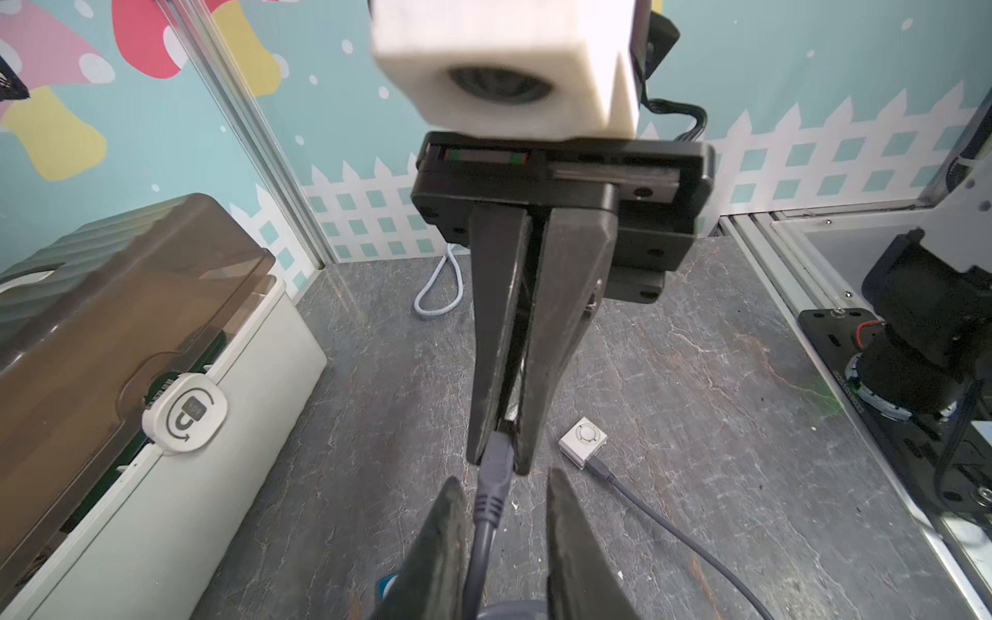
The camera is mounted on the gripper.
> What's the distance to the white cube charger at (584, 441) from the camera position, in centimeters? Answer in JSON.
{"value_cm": 32.8}
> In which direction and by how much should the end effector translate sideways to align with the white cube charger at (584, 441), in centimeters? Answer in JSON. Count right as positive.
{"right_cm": 7.9}
